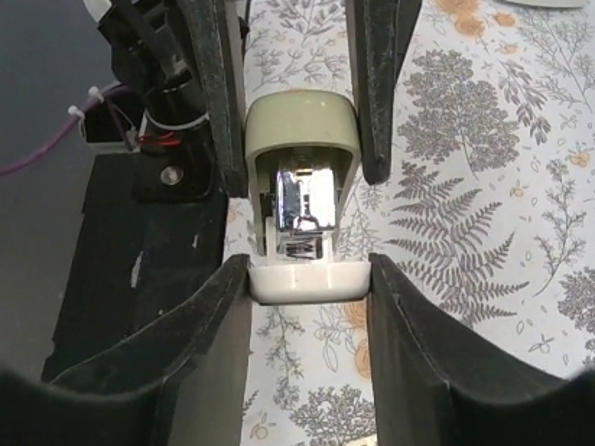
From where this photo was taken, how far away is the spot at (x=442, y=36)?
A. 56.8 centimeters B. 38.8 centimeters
A
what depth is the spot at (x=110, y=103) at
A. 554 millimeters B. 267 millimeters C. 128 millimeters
A
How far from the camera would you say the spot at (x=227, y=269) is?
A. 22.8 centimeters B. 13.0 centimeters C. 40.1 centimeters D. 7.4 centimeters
B
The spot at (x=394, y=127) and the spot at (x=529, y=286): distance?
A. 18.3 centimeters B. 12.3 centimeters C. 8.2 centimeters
A
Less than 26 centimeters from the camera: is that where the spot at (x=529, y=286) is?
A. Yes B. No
B
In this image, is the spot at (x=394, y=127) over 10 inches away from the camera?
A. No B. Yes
B
